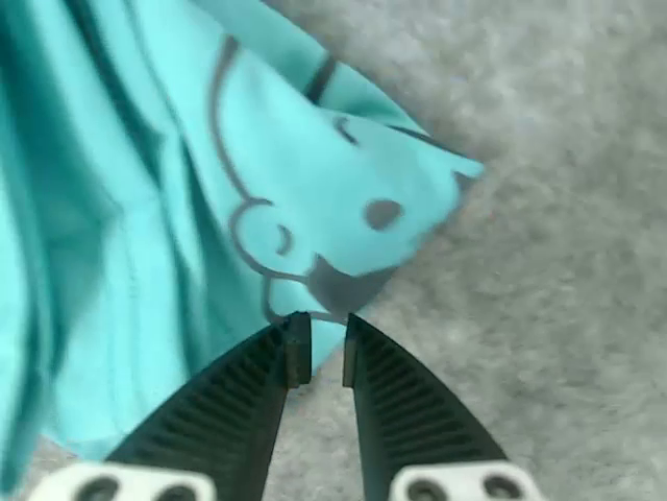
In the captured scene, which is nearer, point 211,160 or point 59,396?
point 211,160

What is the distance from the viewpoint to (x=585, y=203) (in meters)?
0.144

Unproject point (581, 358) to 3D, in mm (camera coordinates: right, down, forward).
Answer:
(83, 37, 165)

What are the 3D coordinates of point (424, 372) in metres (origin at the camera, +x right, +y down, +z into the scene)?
(0.018, 0.027, 0.106)

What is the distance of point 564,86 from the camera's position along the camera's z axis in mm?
130

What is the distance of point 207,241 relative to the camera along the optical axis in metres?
0.135

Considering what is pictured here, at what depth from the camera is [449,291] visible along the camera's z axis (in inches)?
6.11

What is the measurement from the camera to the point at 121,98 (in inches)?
4.80

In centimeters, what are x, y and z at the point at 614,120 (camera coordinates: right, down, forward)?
(7.7, -3.7, 13.4)

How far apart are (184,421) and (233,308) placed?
0.056 metres

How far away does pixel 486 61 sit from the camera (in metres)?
0.127

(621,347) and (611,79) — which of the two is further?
(621,347)

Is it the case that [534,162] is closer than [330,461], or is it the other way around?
[534,162]

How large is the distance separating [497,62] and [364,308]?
0.275 feet

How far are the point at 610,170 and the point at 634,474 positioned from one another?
128 millimetres

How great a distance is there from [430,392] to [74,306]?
0.112m

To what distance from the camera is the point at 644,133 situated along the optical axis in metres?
0.135

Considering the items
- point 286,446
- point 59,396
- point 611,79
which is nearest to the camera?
point 611,79

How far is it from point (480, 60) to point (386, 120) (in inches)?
1.22

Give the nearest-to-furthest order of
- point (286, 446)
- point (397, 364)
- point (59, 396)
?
point (397, 364), point (59, 396), point (286, 446)

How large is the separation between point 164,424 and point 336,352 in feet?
0.272

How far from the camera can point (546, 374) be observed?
6.59 inches

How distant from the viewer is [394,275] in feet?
0.500
